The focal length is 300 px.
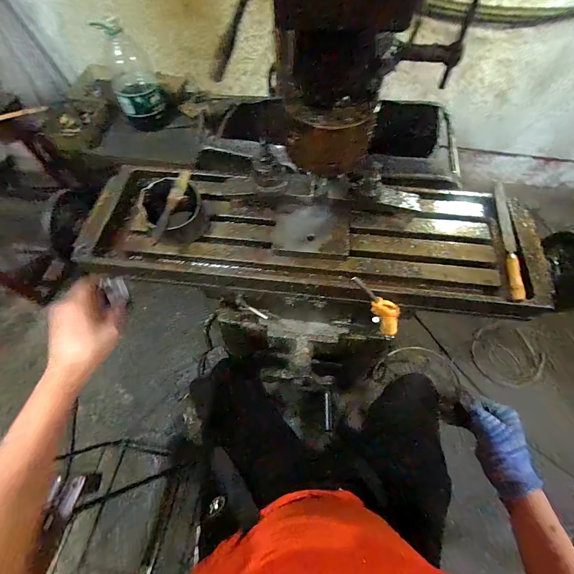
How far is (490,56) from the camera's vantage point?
1.234 m

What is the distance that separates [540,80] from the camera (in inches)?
50.06

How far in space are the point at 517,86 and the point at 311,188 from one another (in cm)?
141.2

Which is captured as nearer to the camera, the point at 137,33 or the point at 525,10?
the point at 525,10

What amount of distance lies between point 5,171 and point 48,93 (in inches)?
20.33

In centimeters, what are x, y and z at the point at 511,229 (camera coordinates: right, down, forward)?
(40.8, -10.5, 54.8)

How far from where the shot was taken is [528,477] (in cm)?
34.5

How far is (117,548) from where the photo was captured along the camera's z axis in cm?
103.2

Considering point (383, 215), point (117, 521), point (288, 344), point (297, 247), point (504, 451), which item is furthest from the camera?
point (117, 521)

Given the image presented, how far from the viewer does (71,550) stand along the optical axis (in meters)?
0.985

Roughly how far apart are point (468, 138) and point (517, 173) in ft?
1.310

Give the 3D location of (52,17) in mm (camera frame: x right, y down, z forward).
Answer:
(-1093, -1257, 1408)

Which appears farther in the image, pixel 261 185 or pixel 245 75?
pixel 245 75

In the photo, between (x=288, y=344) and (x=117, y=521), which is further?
(x=117, y=521)

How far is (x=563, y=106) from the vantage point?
134.3 centimetres

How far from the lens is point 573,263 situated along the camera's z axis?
1.790 feet

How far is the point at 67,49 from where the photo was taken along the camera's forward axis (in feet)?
4.909

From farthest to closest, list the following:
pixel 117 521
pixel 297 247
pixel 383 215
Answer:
1. pixel 117 521
2. pixel 383 215
3. pixel 297 247

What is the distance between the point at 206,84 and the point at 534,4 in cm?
137.9

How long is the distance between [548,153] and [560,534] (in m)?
1.921

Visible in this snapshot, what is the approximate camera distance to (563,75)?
1243mm

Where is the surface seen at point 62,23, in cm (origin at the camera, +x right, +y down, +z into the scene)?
(-106.4, -124.5, 142.9)

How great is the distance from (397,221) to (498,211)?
195 millimetres
